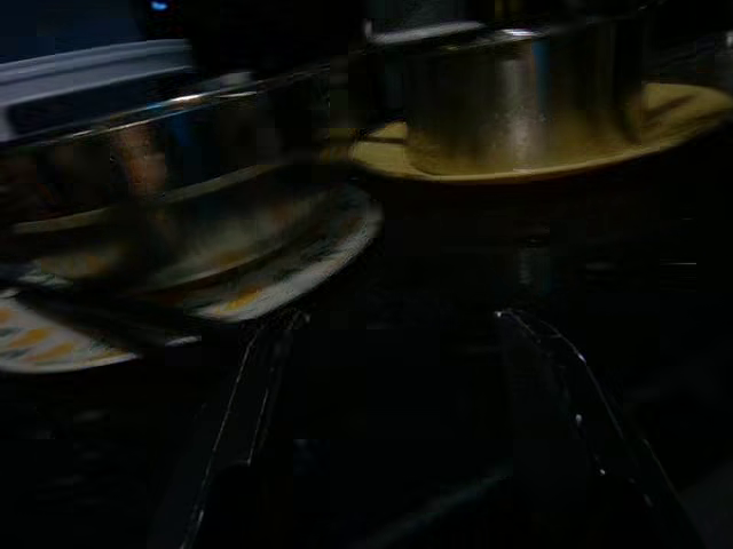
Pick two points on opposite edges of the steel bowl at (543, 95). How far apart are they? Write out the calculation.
Physical span ≈ 12.9 cm
Opposite edges: (405, 114), (643, 82)
Span in pixels = √((643 - 405)² + (114 - 82)²) = 240 px
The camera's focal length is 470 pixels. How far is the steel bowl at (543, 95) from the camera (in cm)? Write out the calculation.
Depth = focal length · physical span / span in pixels = 470 · 12.9 / 240 = 25.3 cm
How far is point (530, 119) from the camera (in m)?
0.239
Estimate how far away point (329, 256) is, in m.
0.213
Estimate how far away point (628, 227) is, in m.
0.196
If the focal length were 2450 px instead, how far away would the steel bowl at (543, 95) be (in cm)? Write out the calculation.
Depth = focal length · physical span / span in pixels = 2450 · 12.9 / 240 = 131.7 cm
